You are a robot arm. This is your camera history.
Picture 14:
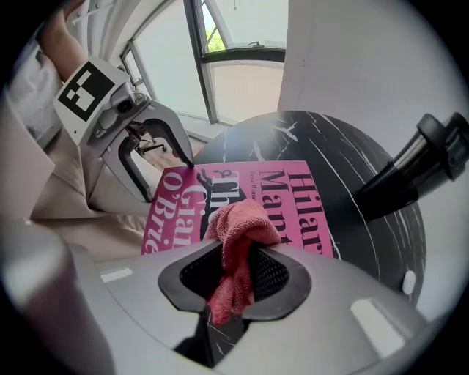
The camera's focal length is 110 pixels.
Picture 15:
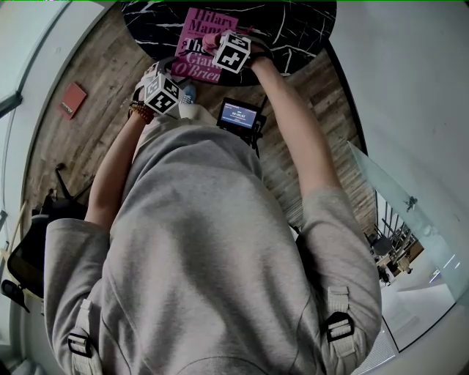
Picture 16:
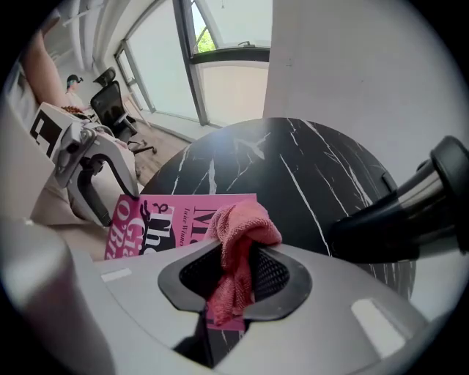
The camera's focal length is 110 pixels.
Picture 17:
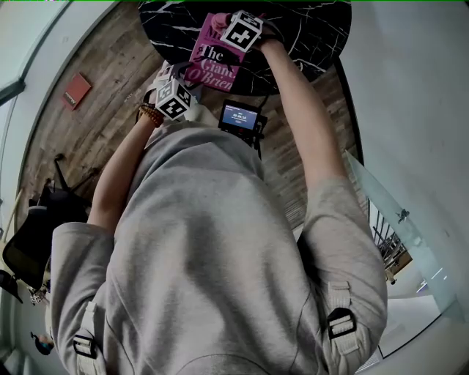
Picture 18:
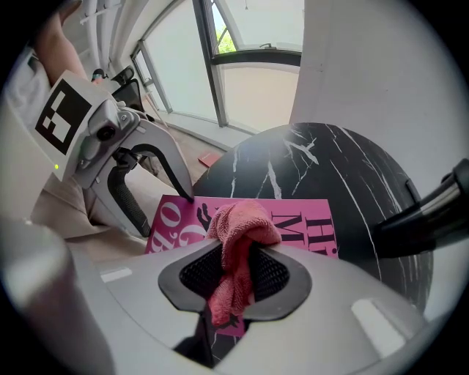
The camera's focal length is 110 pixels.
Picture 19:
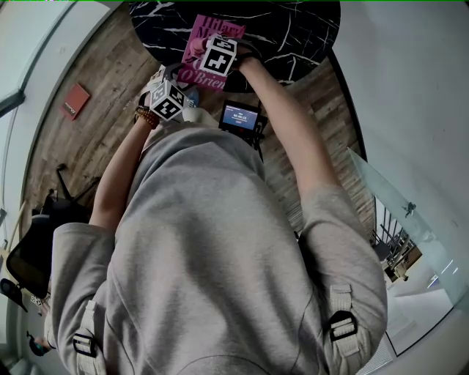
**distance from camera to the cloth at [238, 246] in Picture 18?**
9.2 cm.

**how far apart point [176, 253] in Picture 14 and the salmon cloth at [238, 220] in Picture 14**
5.4 cm.

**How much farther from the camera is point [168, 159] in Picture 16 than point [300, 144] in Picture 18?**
101.1 cm.

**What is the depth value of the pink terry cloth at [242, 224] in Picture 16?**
8.5 cm.

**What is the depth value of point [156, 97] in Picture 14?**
174.1 cm.

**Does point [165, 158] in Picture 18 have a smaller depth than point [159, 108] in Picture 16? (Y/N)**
Y.

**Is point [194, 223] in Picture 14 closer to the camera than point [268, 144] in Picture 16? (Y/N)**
Y.

